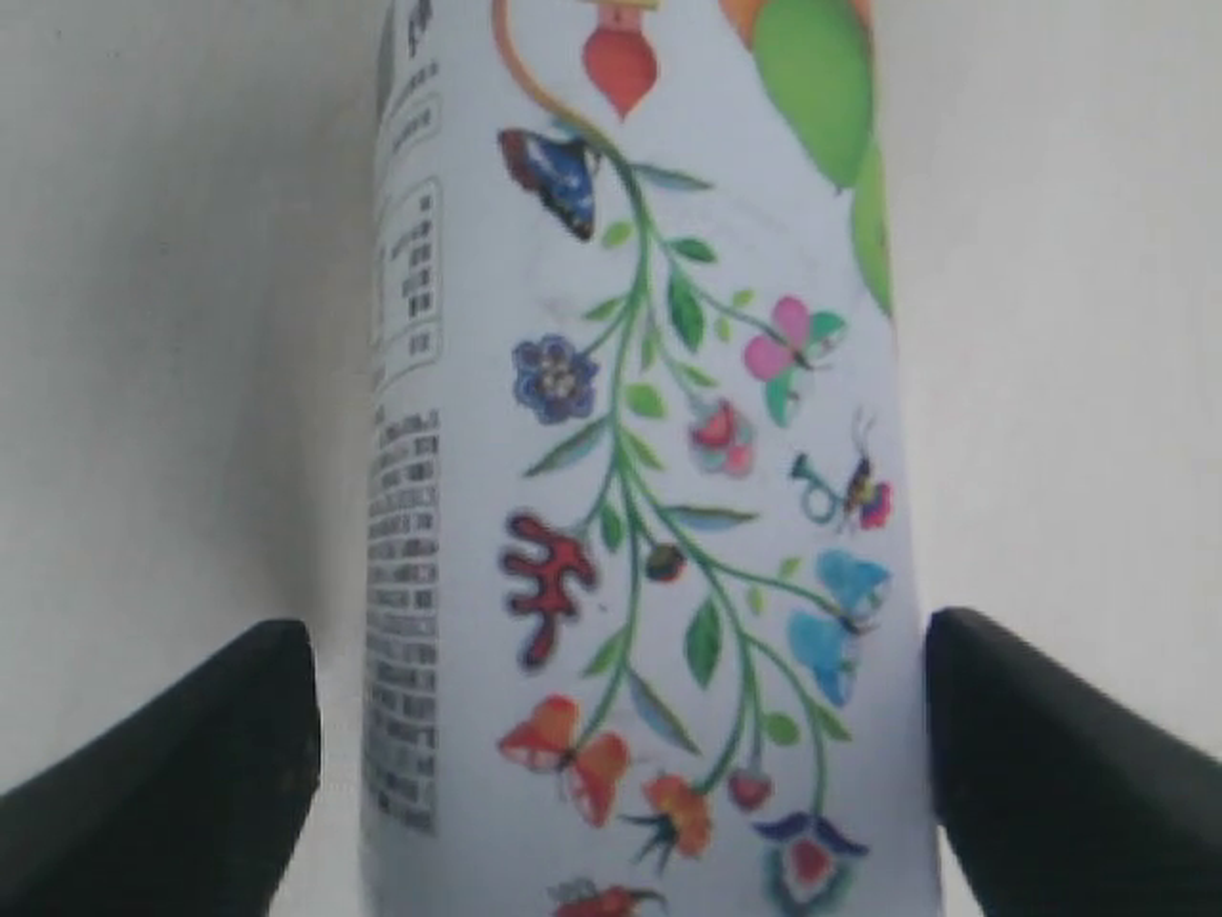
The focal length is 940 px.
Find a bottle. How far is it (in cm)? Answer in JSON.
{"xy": [642, 702], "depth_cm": 8.7}
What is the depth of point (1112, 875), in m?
0.079
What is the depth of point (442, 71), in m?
0.100
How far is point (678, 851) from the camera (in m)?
0.085
